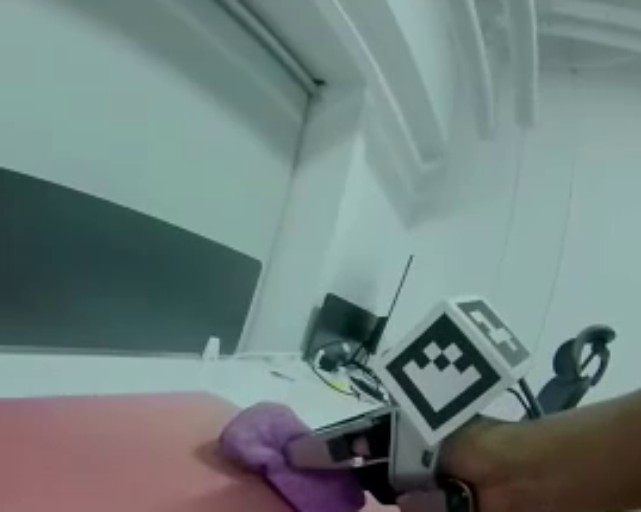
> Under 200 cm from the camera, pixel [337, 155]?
Yep.
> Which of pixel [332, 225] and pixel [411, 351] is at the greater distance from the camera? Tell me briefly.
Probably pixel [332, 225].
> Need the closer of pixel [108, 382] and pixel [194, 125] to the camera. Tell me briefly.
Going with pixel [108, 382].
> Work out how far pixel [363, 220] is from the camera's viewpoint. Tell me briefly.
Looks like 163.5 cm.
